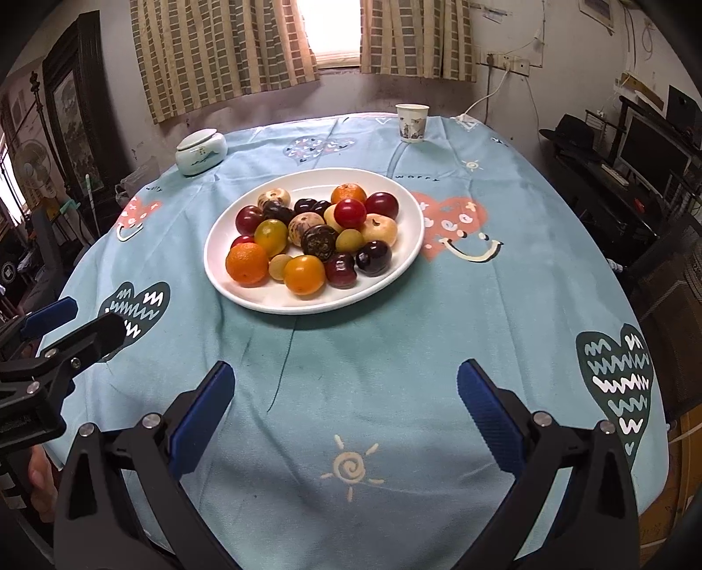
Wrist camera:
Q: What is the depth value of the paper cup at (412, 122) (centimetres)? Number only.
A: 48.3
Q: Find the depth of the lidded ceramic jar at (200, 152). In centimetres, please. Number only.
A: 49.5
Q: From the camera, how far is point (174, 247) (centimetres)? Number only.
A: 34.8
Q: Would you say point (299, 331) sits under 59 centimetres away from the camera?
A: Yes
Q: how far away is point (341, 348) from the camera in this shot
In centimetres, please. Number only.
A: 22.8
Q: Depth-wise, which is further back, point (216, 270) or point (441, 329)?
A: point (216, 270)
